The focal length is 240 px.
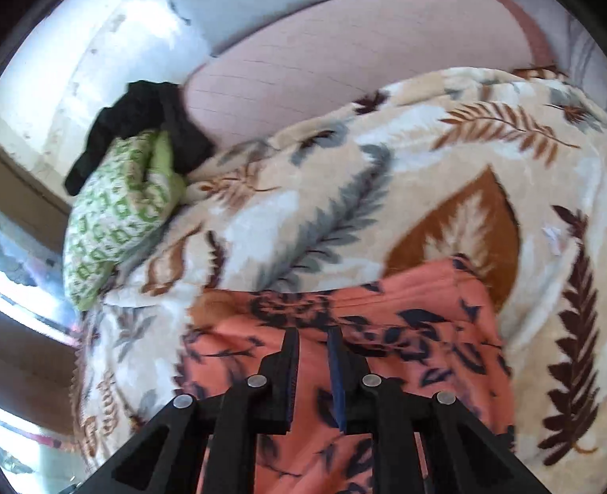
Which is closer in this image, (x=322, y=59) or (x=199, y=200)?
(x=322, y=59)

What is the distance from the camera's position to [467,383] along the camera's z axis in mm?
88

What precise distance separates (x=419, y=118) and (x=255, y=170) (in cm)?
24.6

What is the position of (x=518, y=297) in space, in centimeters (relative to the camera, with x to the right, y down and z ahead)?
(16.0, 3.3, 12.6)

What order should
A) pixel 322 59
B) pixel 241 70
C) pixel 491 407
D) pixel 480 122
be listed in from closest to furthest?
1. pixel 491 407
2. pixel 480 122
3. pixel 322 59
4. pixel 241 70

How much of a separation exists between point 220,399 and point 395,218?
0.20m

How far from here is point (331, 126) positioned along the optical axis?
323mm

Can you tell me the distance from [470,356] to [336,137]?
0.961 feet

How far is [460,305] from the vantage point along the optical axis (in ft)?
0.39

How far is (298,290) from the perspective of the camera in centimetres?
22.4

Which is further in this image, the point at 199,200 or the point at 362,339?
the point at 199,200

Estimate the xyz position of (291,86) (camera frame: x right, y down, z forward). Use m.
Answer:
(-0.019, -0.247, 0.316)

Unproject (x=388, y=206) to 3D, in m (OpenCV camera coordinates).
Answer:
(0.081, -0.039, 0.220)

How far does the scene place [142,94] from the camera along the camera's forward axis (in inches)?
13.44

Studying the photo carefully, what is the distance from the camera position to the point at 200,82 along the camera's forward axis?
1.159 ft

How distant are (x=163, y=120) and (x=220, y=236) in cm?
34.6

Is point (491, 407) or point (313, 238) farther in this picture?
point (313, 238)

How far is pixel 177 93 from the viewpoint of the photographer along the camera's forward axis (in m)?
0.37

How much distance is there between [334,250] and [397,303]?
3.67 inches

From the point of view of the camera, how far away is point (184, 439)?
0.151 ft

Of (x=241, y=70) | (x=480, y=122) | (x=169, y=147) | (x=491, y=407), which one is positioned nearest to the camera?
(x=491, y=407)

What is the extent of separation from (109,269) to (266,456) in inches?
21.72

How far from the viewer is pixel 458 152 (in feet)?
0.68
